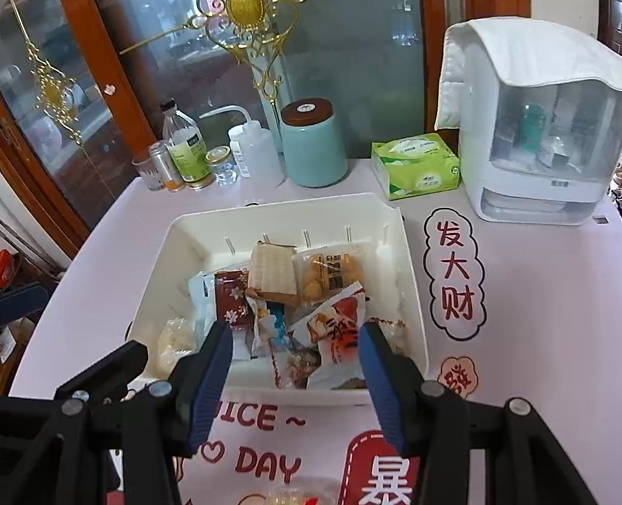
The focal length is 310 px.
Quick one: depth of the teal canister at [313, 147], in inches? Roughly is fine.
The z-distance from the camera to the teal canister at [313, 147] is 19 inches.
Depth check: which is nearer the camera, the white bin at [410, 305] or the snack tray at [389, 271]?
Comparing how far the white bin at [410, 305] and the snack tray at [389, 271] are from the camera, the nearer is the white bin.
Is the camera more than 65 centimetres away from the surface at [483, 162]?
no
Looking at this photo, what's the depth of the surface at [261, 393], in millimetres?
Relative to the camera, the surface at [261, 393] sits at a depth of 266 millimetres.
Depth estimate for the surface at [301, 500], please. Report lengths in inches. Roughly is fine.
In camera coordinates, the surface at [301, 500] has a depth of 9 inches.
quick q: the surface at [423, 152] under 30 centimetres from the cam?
no
